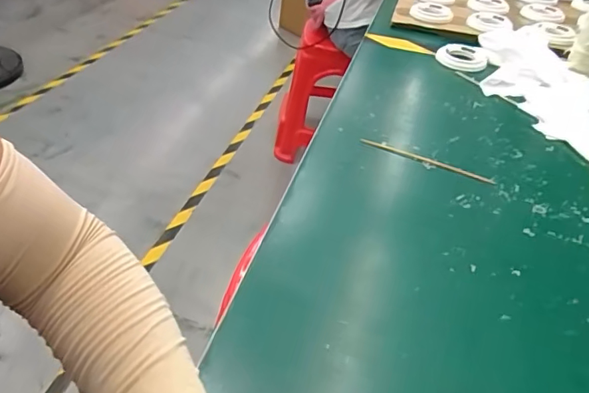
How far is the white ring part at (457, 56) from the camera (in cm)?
77.6
